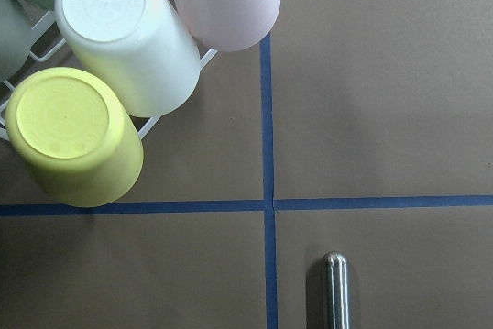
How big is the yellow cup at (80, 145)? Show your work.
Physical span ≈ 9.1 cm
Opposite edges: (34, 74), (115, 199)
Span in the image = √((115 - 34)² + (199 - 74)²) = 149 px
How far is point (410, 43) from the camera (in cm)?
39.6
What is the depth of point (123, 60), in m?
0.231
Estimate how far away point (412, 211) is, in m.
0.388
